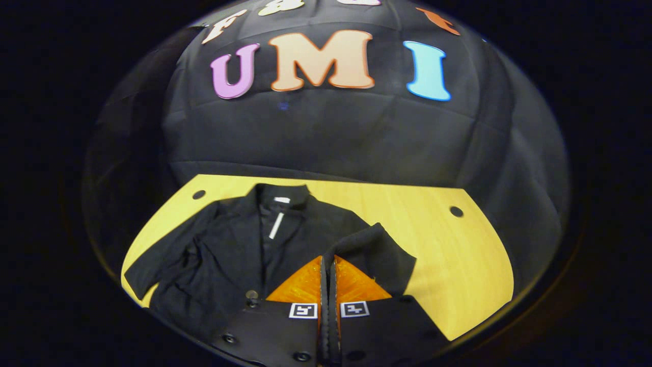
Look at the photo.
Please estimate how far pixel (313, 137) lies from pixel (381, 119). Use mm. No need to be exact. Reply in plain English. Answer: The distance is about 255 mm.
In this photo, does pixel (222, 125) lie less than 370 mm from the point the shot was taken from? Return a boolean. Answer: false
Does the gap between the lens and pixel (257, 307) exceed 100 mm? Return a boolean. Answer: false
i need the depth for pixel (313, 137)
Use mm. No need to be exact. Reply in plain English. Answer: Close to 579 mm.
